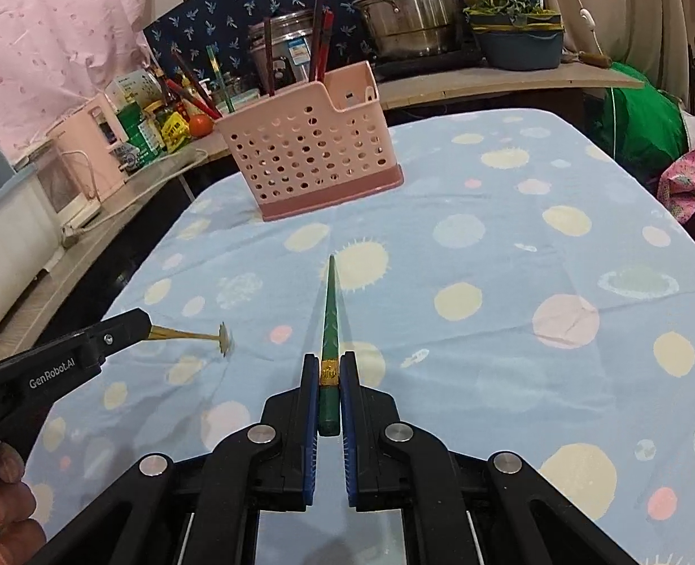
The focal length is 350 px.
1. Which of the two, pixel x=283, y=203 or pixel x=228, y=312, is further from the camera?
It's pixel x=283, y=203.
2. Is pixel x=348, y=329 more remote from the camera than pixel x=483, y=129? Yes or no?
No
3. Would you say pixel x=479, y=385 lies more than 26 cm from where the camera is? Yes or no?
No
4. Range to pixel x=53, y=215? Round it.
It's about 45 cm away.
5. how far pixel x=283, y=203 from pixel x=479, y=385
Round it.
I'd say 32 cm.
